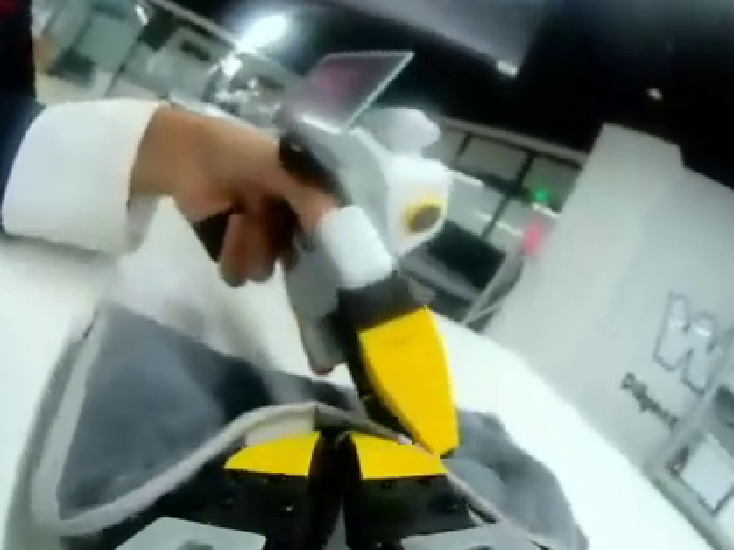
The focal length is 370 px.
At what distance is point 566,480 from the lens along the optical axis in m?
0.357

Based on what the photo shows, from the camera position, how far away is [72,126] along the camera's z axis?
0.153 m

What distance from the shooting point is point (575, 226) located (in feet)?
8.093

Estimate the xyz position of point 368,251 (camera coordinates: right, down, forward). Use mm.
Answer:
(1, -10, 151)

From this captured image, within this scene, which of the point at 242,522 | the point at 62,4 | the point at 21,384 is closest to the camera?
the point at 242,522

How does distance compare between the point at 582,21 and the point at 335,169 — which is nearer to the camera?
the point at 335,169

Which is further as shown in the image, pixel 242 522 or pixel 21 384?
pixel 21 384

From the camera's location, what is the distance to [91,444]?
0.094 meters

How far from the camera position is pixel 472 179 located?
4.131 meters

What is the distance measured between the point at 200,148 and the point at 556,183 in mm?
3841

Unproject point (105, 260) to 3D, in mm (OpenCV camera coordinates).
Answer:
(-180, -9, 212)

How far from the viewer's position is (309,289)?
17.5 cm

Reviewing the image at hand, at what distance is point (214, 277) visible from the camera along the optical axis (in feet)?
1.002

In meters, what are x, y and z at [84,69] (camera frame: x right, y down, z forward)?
(-3.032, -2.293, 2.744)

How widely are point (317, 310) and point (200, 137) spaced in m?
0.119

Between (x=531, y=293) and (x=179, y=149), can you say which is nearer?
(x=179, y=149)

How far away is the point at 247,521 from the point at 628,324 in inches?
107.44

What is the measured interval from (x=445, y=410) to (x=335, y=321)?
60mm

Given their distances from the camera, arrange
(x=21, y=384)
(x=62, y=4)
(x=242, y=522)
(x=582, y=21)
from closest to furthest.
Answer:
1. (x=242, y=522)
2. (x=21, y=384)
3. (x=582, y=21)
4. (x=62, y=4)

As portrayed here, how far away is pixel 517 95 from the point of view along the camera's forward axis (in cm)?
329.5

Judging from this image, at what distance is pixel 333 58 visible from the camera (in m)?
0.712

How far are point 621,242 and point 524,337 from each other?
1.003 m

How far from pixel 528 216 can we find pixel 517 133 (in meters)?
0.993
